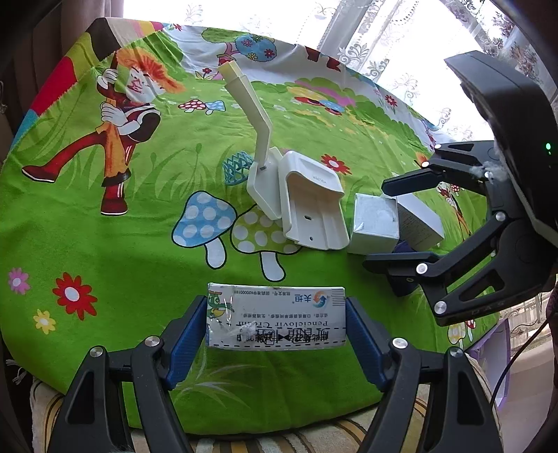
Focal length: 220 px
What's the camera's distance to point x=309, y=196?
approximately 18.2 cm

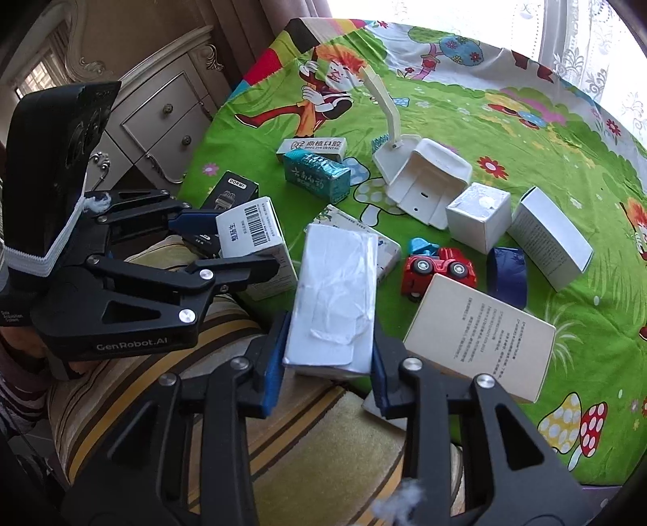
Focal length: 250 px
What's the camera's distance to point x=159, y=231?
approximately 14.2 cm

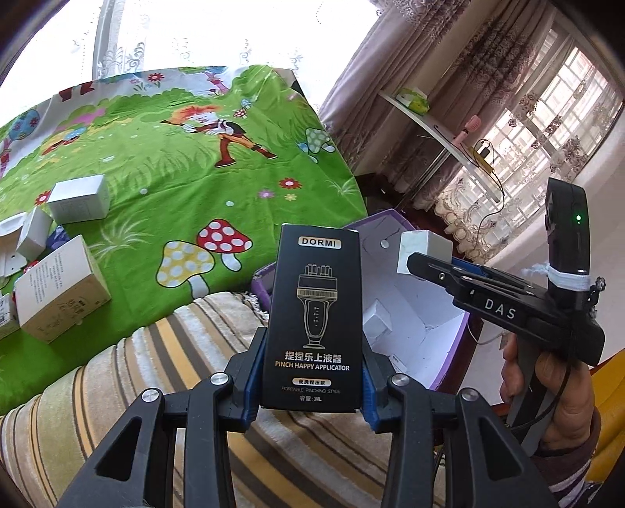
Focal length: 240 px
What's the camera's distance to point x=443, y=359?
approximately 30.3 cm

